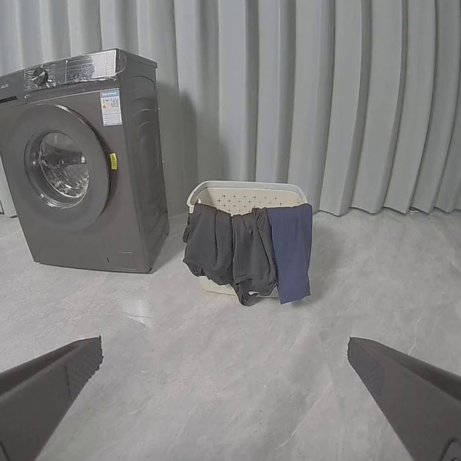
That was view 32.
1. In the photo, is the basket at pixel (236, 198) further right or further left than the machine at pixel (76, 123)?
right
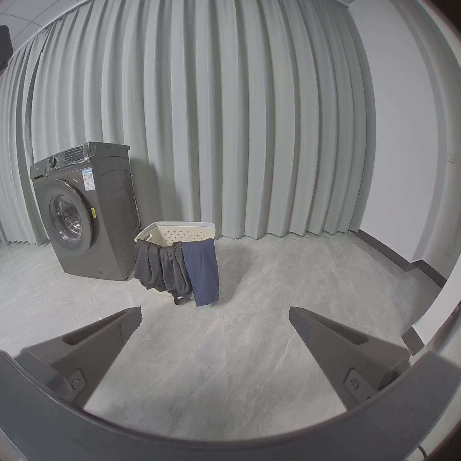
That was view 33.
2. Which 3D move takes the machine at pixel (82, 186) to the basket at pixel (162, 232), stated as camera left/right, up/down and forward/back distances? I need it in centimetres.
36 right, 24 down, 27 forward
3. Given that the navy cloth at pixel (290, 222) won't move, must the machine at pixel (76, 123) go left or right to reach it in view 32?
right
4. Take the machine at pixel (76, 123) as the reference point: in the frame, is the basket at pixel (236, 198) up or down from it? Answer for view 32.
down
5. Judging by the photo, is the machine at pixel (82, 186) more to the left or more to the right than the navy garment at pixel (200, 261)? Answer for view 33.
left
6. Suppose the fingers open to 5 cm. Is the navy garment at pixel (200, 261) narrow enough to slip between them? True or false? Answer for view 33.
false
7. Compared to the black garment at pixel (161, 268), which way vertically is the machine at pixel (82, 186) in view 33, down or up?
up
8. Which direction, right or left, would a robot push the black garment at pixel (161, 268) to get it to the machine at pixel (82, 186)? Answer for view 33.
left
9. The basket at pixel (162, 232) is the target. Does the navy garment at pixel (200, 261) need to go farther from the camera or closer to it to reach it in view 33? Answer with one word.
farther
